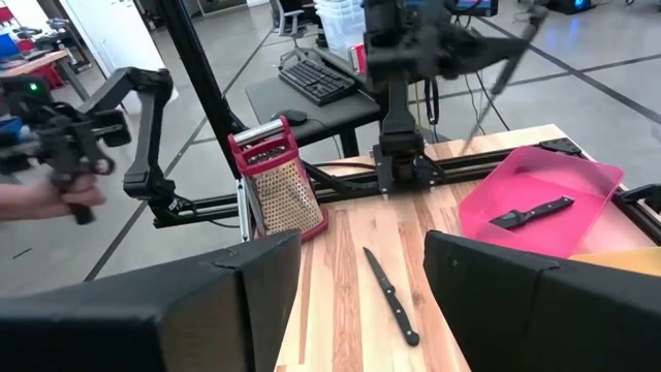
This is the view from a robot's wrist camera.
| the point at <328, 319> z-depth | 56.1 centimetres. |
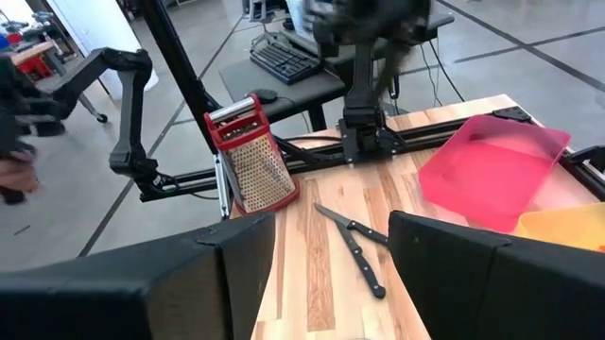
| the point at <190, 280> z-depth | 4.9 centimetres. |
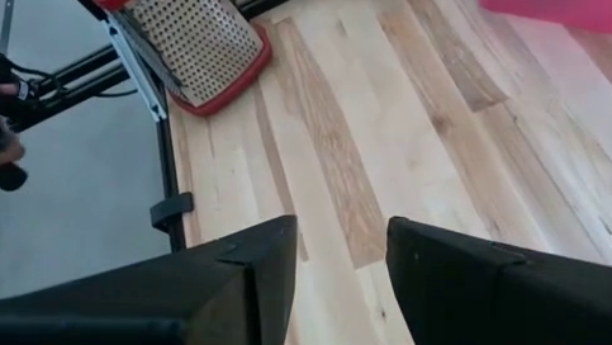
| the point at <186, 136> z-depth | 56.9 centimetres. |
